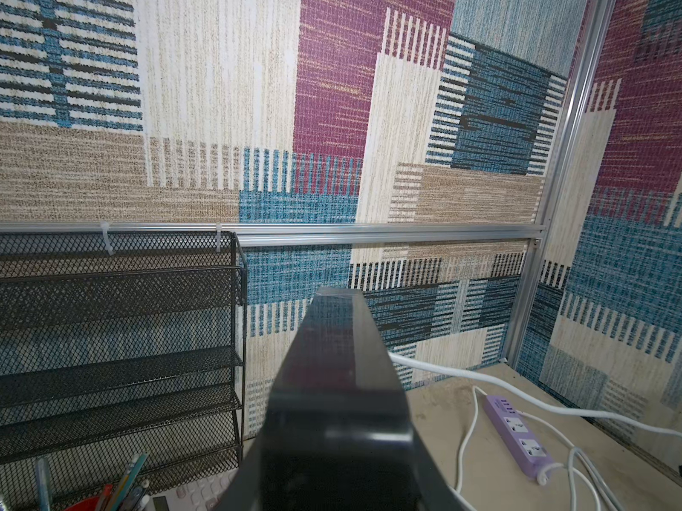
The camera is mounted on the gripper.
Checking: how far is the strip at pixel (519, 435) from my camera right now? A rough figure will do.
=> About 23 inches
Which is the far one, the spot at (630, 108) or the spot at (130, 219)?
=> The spot at (630, 108)
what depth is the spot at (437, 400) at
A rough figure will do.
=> About 27 inches
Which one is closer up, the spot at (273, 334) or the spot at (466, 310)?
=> The spot at (273, 334)
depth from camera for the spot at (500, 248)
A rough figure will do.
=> About 29 inches
